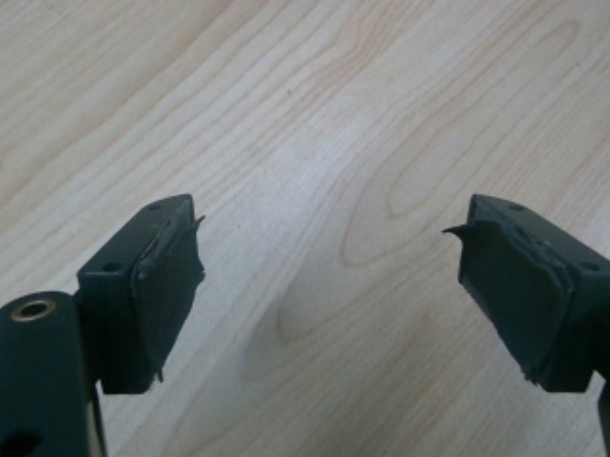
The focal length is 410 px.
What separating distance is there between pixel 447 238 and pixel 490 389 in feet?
0.14

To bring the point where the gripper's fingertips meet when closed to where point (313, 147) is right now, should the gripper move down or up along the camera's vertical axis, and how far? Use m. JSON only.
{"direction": "up", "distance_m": 0.035}

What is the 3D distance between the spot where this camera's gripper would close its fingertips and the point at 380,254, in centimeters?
2.1

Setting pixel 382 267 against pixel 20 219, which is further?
pixel 20 219

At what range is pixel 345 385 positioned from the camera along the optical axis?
0.386 ft

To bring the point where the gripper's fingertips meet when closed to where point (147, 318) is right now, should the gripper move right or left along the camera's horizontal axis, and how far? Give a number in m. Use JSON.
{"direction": "left", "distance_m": 0.038}

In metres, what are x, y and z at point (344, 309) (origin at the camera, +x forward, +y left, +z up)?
(0.124, -0.012, -0.024)

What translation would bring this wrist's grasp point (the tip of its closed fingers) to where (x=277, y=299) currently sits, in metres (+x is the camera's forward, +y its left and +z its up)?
(0.015, 0.018, -0.016)

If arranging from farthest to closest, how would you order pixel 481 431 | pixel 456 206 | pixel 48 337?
pixel 456 206, pixel 481 431, pixel 48 337

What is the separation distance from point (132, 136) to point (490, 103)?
5.17 inches

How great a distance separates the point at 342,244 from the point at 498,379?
0.06 m

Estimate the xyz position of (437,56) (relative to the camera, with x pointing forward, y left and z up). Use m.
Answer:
(0.153, -0.049, 0.064)

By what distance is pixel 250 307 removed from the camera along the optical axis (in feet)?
0.42

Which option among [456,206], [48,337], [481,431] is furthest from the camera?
[456,206]

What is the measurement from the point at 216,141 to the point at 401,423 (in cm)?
11.0

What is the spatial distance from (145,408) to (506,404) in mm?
102

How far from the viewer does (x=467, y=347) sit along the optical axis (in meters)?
0.12

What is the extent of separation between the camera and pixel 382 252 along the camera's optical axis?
0.13 m

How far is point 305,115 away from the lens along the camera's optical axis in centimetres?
15.0

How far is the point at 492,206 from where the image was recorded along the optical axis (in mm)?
94

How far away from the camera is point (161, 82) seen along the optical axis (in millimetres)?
164

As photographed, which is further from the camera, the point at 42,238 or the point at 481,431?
the point at 42,238

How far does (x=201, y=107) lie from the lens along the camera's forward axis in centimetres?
15.7

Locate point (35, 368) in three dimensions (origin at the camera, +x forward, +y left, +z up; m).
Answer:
(0.056, 0.037, -0.019)

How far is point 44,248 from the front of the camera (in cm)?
14.3

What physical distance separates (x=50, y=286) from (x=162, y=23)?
117 mm

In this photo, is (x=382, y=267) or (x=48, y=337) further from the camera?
(x=382, y=267)
